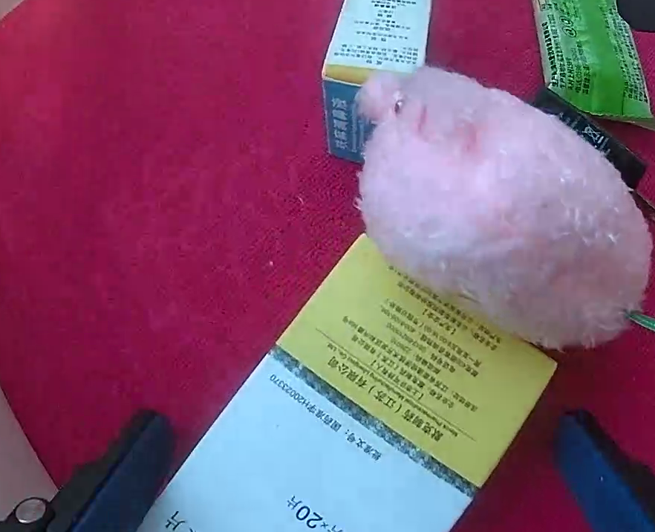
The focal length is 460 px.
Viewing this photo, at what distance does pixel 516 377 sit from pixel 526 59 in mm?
127

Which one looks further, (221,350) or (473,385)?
(221,350)

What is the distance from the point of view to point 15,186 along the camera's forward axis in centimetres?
15.0

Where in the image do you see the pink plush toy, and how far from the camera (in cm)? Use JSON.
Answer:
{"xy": [500, 221], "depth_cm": 6.6}

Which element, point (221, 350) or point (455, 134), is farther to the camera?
point (221, 350)

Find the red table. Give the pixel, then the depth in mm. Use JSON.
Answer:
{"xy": [110, 191], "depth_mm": 145}

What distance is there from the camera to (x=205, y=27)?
0.17m

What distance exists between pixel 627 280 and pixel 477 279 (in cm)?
2.9

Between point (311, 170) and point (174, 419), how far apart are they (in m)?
0.09

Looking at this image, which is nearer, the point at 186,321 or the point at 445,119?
the point at 445,119

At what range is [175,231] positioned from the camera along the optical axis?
13.7 centimetres

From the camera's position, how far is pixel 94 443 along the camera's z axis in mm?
116

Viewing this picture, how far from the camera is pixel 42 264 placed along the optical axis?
0.451ft

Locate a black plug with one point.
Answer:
(600,139)

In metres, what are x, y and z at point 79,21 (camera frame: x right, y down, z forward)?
(-0.127, -0.122, 0.183)

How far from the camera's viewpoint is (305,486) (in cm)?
8.6

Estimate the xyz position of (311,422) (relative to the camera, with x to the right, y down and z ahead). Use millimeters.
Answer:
(-4, 32, 91)

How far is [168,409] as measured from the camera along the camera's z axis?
119 millimetres

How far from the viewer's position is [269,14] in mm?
169

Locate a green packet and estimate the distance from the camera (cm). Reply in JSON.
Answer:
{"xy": [589, 46], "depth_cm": 14.0}
